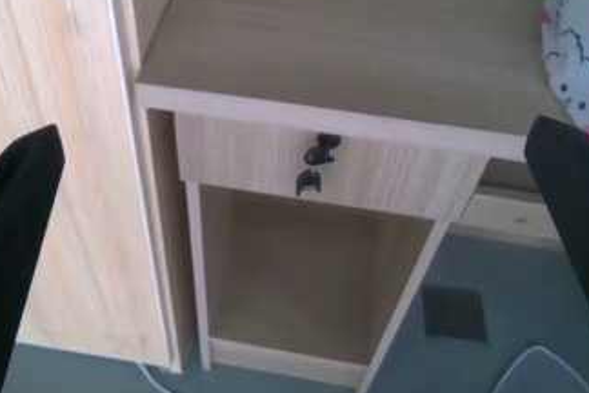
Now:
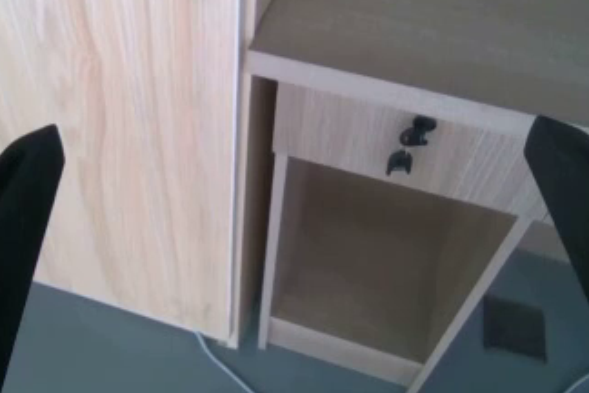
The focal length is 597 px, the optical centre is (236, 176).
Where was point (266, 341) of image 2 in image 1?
[210, 362]
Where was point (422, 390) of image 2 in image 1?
[370, 389]
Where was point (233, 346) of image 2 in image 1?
[177, 371]
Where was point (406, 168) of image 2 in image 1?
[315, 186]
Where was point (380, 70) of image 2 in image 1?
[276, 90]
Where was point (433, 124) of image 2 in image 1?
[337, 140]
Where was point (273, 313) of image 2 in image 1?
[212, 335]
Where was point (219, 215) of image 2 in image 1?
[137, 248]
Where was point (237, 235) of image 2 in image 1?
[159, 265]
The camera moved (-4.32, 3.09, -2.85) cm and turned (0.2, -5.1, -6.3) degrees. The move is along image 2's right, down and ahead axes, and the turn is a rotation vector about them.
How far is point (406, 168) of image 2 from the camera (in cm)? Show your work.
Same point in image 1: (315, 186)
Lens distortion: small
Without the rotation = (315, 186) rotated by (-0.2, 5.1, 6.3) degrees = (368, 200)
Shift in x = 368 - 406 = -38 px
Pixels from centre = 368 - 236 = 132 px
Depth = (focal length × move right - pixels from centre × move ahead) / shift = (597 × (-4.32) - 132 × (-2.85)) / (-38) = (-2579.04 - (-376.2)) / (-38) = -2202.84 / (-38) = 58.0 cm
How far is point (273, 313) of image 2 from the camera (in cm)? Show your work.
Same point in image 1: (212, 335)
Lens distortion: small
Without the rotation = (212, 335) rotated by (-0.2, 5.1, 6.3) degrees = (248, 336)
Shift in x = 248 - 273 = -25 px
Pixels from centre = 248 - 236 = 12 px
Depth = (focal length × move right - pixels from centre × move ahead) / shift = (597 × (-4.32) - 12 × (-2.85)) / (-25) = (-2579.04 - (-34.2)) / (-25) = -2544.84 / (-25) = 101.8 cm
